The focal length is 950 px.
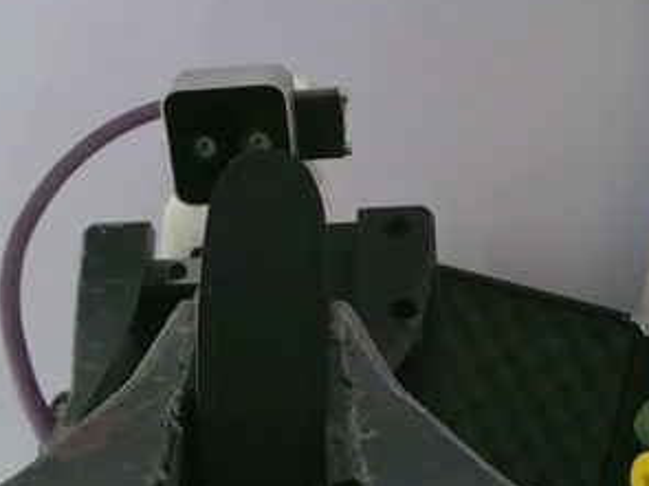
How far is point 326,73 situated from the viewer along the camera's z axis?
0.89 m

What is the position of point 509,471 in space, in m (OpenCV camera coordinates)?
(0.149, 0.184, 0.787)

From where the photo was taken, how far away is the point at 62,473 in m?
0.08

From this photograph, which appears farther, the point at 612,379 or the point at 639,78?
the point at 639,78

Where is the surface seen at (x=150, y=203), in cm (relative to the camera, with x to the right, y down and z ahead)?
(-15.9, -3.7, 86.6)

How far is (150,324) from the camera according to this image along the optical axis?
270 mm

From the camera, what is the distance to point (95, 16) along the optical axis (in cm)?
86.2

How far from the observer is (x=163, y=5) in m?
0.87

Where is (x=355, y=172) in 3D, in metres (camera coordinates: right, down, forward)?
(0.028, -0.067, 0.892)

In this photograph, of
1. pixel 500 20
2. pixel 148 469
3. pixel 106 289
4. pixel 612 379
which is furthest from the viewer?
pixel 500 20

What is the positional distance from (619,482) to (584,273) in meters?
0.23

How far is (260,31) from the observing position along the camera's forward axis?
88.3 cm

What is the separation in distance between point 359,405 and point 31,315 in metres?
0.79

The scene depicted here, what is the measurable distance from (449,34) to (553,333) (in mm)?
306

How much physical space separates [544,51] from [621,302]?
253 mm

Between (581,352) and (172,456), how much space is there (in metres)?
0.73

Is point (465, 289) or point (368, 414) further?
point (465, 289)

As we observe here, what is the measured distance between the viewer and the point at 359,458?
3.44 inches

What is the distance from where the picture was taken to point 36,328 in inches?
33.37

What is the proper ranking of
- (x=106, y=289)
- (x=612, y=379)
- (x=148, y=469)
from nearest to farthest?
(x=148, y=469)
(x=106, y=289)
(x=612, y=379)

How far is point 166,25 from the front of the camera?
2.856 ft

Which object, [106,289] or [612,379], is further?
[612,379]
